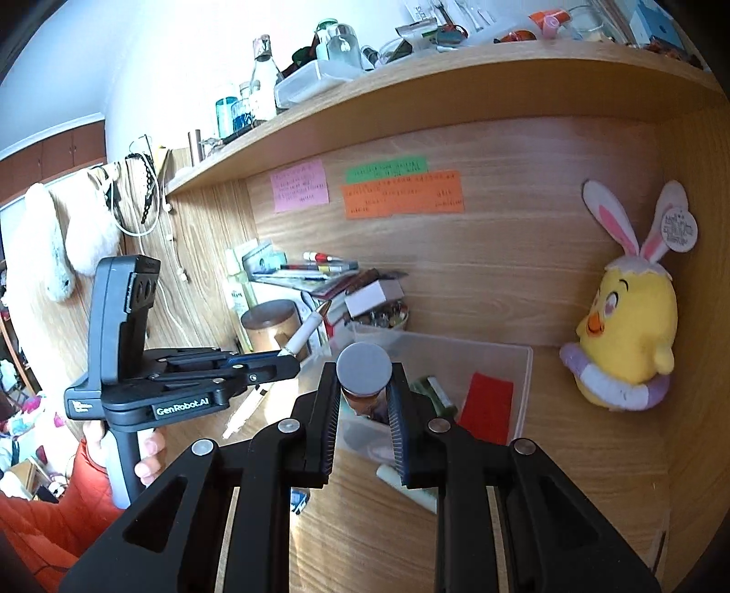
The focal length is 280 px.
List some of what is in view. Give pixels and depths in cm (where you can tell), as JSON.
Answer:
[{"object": "pale stick", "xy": [415, 495], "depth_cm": 21.1}, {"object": "pen", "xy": [306, 335]}, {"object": "green roll", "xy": [431, 392]}, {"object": "red card", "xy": [488, 406], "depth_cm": 26.8}, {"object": "bin", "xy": [520, 392]}]

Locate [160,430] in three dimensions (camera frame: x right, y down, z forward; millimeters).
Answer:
(-143, 91, 151)

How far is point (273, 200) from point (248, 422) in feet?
1.440

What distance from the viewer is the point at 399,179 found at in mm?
405

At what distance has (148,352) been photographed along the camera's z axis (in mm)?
187

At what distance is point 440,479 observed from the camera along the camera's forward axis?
63mm

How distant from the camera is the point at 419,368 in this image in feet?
1.242

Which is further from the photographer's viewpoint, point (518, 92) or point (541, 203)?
point (541, 203)

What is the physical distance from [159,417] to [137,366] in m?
0.058

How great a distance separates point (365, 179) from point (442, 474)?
1.469 ft

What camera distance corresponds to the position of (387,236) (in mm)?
461

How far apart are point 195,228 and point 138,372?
17.02 inches

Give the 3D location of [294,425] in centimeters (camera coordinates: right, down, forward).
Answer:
(-1.9, 3.6, 7.6)

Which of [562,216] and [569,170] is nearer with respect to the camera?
[569,170]

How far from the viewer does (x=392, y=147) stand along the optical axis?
38.4cm

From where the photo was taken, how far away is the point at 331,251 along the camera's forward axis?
537mm

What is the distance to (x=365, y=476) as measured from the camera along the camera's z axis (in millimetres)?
255

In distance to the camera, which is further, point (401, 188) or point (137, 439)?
point (401, 188)
